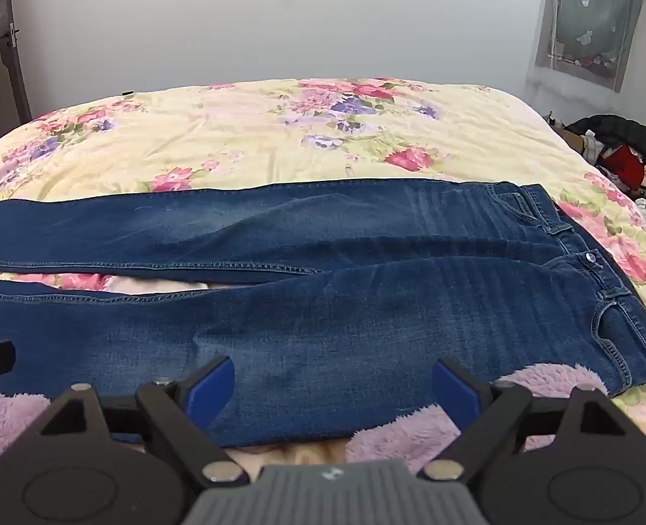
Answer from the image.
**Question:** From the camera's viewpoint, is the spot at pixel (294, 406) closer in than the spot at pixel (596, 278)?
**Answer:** Yes

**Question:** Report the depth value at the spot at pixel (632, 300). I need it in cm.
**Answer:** About 34.6 centimeters

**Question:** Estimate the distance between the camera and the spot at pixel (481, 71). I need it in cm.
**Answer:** About 190.5 centimeters

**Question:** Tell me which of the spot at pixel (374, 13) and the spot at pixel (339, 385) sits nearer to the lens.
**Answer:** The spot at pixel (339, 385)

